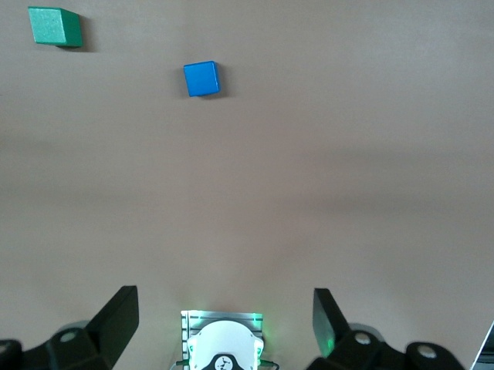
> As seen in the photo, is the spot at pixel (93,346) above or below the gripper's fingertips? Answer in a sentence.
The spot at pixel (93,346) appears below the gripper's fingertips in the photo.
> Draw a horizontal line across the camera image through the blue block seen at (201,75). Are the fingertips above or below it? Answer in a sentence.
In the camera image, the fingertips are below the blue block seen at (201,75).
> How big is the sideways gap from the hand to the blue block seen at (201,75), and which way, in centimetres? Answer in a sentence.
The side-to-side move that centers the gripper on the blue block seen at (201,75) is 6.2 centimetres left.
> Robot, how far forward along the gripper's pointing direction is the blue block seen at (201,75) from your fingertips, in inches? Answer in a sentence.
The forward distance from the fingertips along the gripper's pointing direction to the blue block seen at (201,75) is 13.4 inches.
